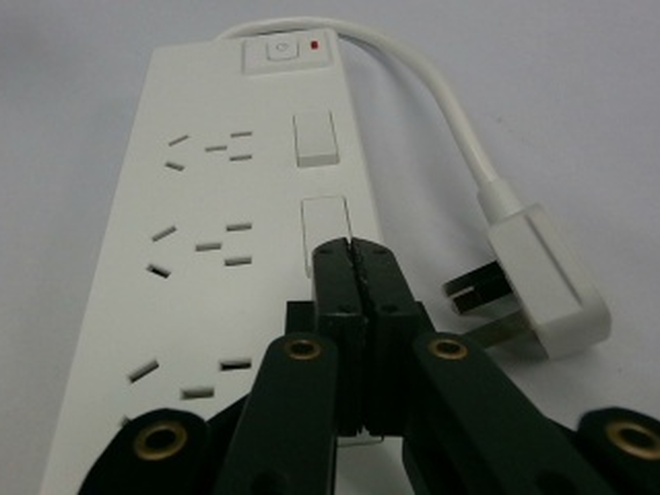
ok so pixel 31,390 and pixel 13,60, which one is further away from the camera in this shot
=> pixel 13,60
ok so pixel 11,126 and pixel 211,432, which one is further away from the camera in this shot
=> pixel 11,126
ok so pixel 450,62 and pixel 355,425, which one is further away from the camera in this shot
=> pixel 450,62
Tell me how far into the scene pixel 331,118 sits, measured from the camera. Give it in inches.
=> 6.3
